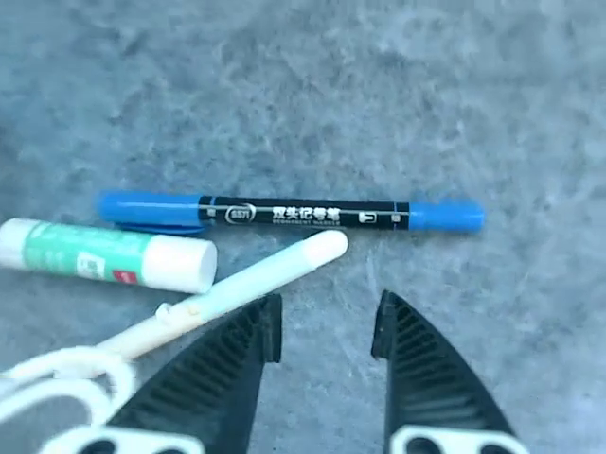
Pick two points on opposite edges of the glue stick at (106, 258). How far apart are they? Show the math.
Actual size ≈ 1.9 cm
Opposite edges: (104, 280), (110, 230)
Size in pixels = √((110 − 104)² + (280 − 230)²) = 50 px
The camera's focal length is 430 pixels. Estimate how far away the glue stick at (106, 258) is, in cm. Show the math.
Depth = focal length × actual size / size in pixels = 430 × 1.9 / 50 = 16.3 cm
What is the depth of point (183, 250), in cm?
15.5
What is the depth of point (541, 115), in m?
0.14
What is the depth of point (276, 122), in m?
0.15
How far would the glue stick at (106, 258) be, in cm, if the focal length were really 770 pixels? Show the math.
Depth = focal length × actual size / size in pixels = 770 × 1.9 / 50 = 29.3 cm
